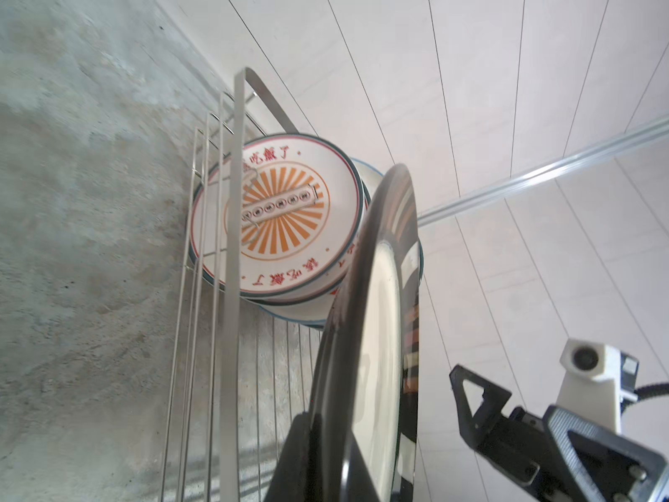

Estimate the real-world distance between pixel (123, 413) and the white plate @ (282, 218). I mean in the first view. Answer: 197 mm
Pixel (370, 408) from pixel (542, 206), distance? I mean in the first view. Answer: 859 mm
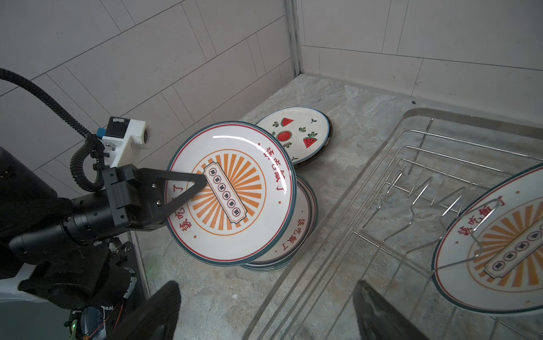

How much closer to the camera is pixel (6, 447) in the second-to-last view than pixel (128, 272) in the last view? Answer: 251 mm
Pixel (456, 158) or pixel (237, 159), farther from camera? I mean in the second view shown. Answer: Pixel (456, 158)
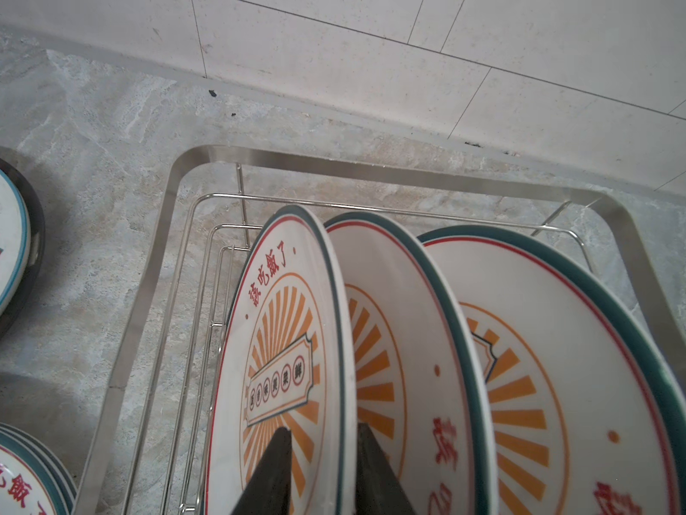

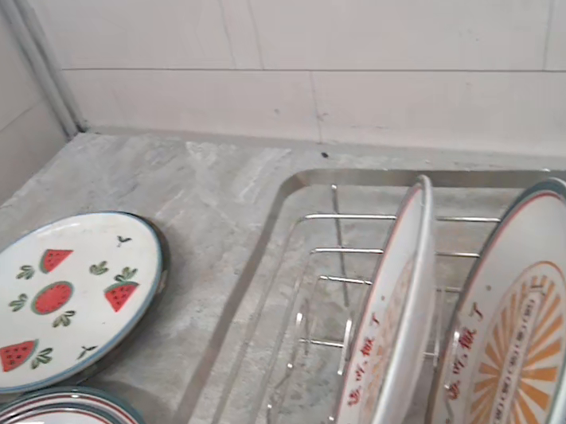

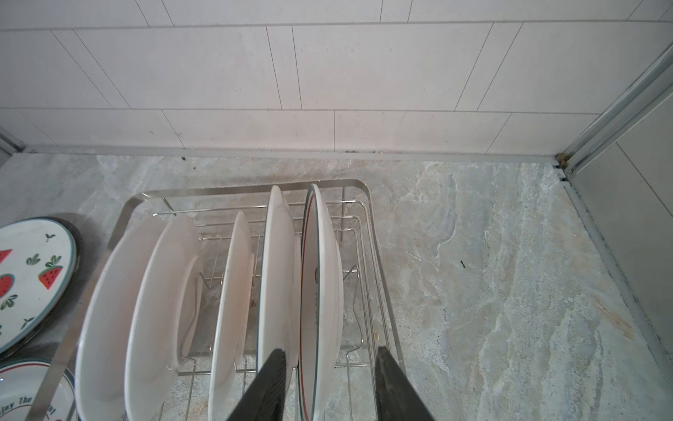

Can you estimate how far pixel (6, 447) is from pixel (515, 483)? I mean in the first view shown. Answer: 364 mm
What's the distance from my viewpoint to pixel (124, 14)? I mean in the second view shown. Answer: 427 mm
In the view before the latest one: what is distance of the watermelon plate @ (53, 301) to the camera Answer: 495 mm
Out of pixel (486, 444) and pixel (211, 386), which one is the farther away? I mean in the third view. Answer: Pixel (211, 386)
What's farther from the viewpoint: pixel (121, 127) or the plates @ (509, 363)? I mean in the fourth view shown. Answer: Pixel (121, 127)
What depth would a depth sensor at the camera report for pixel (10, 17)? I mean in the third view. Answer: 336 mm
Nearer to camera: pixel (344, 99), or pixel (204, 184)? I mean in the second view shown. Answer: Pixel (204, 184)
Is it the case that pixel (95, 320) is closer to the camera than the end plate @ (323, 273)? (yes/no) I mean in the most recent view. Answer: No
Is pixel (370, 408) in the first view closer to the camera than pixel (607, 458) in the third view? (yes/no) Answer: No
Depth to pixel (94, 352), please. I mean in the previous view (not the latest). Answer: 434 mm
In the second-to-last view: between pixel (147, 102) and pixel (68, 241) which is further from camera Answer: Pixel (147, 102)
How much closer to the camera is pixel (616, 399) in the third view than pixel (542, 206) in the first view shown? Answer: 712 mm
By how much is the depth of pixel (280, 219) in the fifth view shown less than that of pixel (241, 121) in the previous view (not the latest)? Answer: 535 mm
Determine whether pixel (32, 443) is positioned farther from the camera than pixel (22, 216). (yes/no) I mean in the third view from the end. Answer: No
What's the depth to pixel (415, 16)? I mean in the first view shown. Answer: 479 mm
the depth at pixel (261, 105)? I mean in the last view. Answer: 437 mm
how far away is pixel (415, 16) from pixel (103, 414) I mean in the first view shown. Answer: 615 mm
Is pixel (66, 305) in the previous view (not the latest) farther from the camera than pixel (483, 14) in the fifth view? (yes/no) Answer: Yes
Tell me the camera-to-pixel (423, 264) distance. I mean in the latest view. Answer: 358 mm
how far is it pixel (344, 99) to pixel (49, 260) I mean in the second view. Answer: 662 mm
